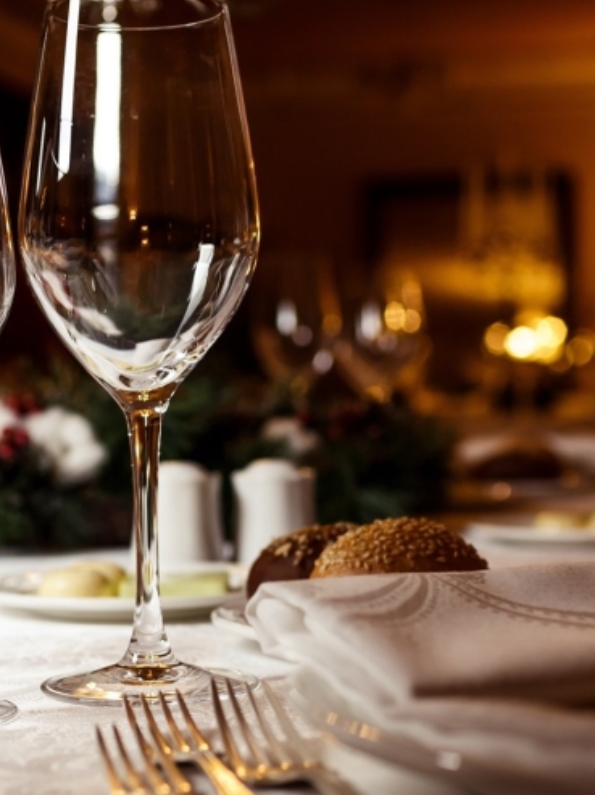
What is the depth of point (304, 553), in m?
0.865
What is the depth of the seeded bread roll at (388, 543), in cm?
76.7
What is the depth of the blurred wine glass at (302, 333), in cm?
208.4
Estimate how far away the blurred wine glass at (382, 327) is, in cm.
207.0
